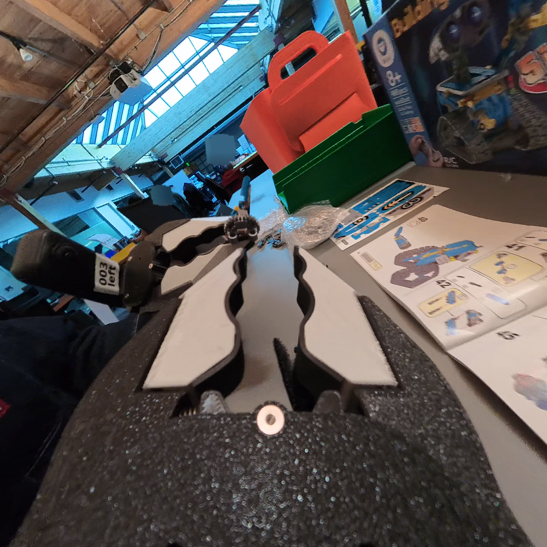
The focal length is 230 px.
What's the length of the vector from the surface at (83, 314) to the surface at (277, 356)?
[A] 2.69 metres [B] 4.88 metres
[A]
If you measured straight from the surface at (360, 25) to the surface at (35, 9) with a ruler, what would you get?
[A] 5.30 metres [B] 2.97 metres
[A]
Between the surface at (83, 314) and the surface at (360, 25), how much farther out is the latter?
[A] 1.42 metres [B] 2.45 metres
[B]
What's the 3D distance the surface at (56, 85) to the surface at (142, 305)?
[A] 5.81 metres [B] 9.20 metres [C] 14.55 metres [D] 3.67 metres
[A]
What is the distance between the camera and the surface at (142, 305)?
[A] 0.23 metres [B] 0.34 metres [C] 0.15 metres
[A]
Relative to the camera, is the surface at (56, 85) nearer than the surface at (277, 356)?
[A] Yes [B] No
[B]
Tell me: the surface at (35, 9) or the surface at (91, 91), which is nearer the camera?
[A] the surface at (35, 9) [B] the surface at (91, 91)
[A]
